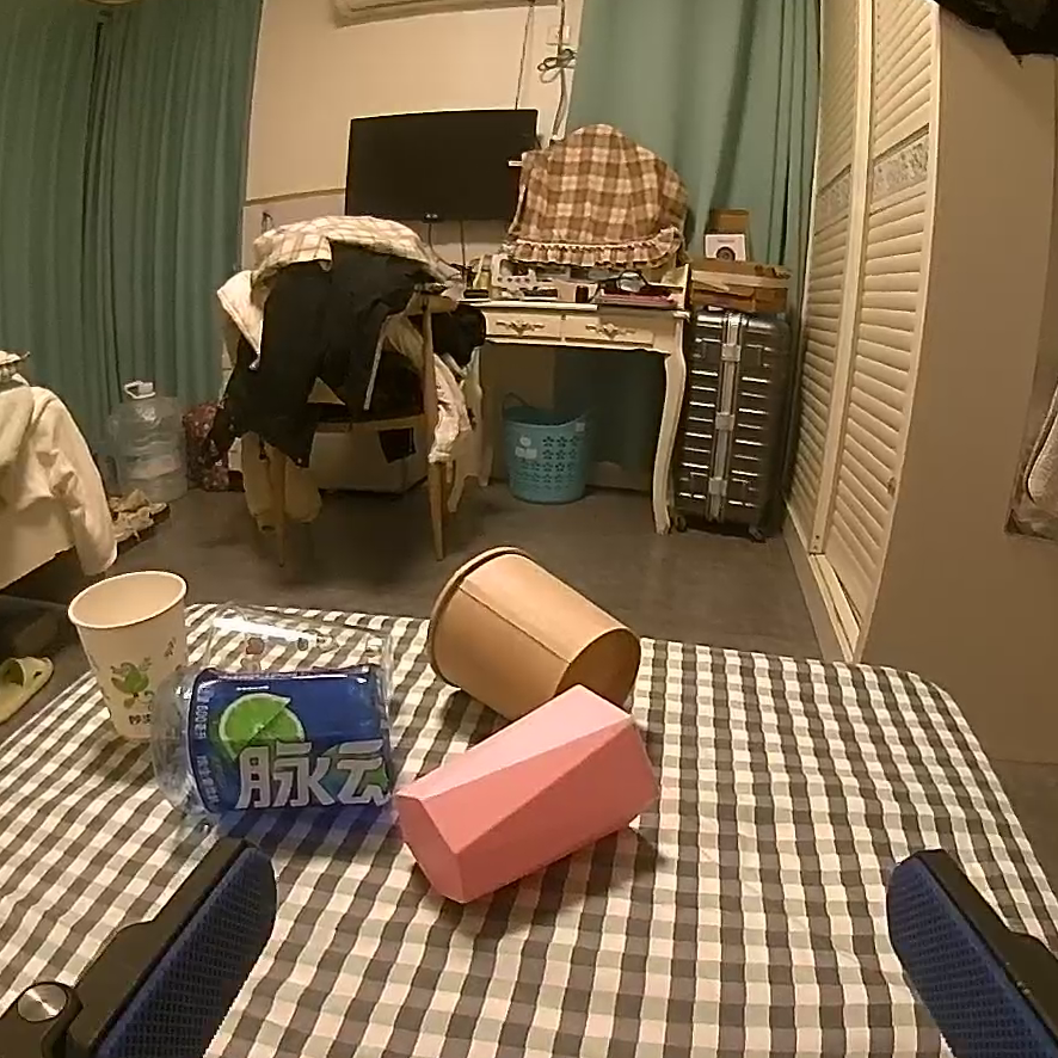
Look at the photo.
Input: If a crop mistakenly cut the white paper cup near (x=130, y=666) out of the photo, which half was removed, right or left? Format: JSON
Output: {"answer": "left"}
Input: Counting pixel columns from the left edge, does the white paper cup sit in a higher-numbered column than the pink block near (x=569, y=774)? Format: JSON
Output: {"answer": "no"}
